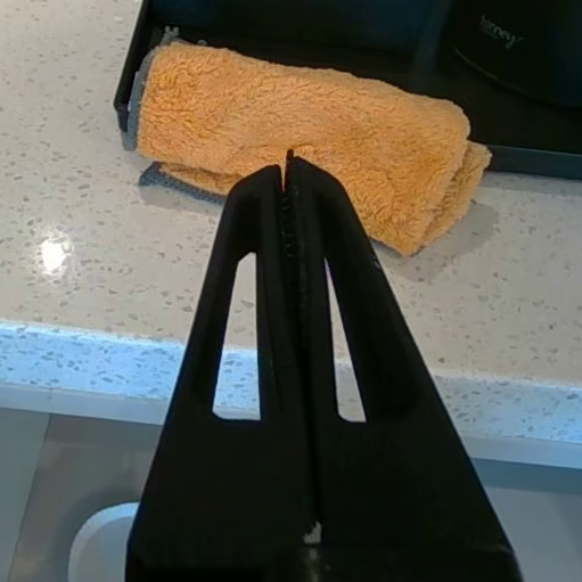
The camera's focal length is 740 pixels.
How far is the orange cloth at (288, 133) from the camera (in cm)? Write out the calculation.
Actual size ≈ 15.2 cm
Opposite edges: (144, 88), (473, 192)
Size in pixels = √((473 − 144)² + (192 − 88)²) = 345 px
Depth = focal length × actual size ÷ size in pixels = 740 × 15.2 ÷ 345 = 32.6 cm
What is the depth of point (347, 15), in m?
0.425
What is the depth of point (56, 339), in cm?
28.0
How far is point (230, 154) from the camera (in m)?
0.323
